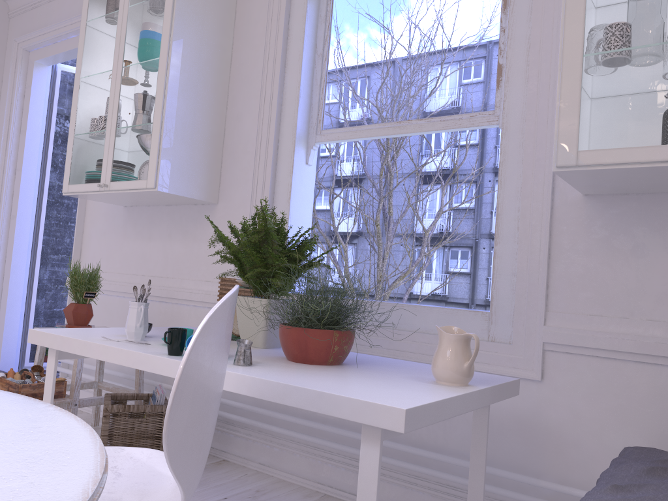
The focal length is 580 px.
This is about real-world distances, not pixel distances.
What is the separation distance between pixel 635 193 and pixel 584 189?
0.55 ft

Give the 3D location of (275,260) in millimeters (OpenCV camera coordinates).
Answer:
(-202, 35, 2000)

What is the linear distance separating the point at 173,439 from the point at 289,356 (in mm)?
826

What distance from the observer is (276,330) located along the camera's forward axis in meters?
2.04

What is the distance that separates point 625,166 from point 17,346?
14.4 feet

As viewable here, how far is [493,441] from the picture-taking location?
2.08 metres

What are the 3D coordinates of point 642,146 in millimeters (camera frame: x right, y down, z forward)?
(816, -275, 1531)

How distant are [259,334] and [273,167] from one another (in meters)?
1.10

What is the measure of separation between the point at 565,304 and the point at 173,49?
2091 millimetres

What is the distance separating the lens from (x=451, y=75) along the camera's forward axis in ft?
8.14

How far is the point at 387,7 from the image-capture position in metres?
2.71

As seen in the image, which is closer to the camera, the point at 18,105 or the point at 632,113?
the point at 632,113

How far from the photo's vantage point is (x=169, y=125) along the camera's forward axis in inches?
109

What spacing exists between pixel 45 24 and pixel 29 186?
1.21 m

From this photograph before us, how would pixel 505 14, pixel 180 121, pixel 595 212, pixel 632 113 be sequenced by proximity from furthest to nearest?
1. pixel 180 121
2. pixel 505 14
3. pixel 595 212
4. pixel 632 113

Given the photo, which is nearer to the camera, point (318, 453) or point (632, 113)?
point (632, 113)

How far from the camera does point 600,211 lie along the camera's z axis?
1945 millimetres

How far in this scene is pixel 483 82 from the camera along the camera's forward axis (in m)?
2.39

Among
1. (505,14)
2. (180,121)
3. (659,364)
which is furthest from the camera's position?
(180,121)

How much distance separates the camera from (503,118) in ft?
7.25

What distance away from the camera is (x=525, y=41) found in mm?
2190

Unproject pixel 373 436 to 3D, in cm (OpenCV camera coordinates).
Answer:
(9, 40, 125)
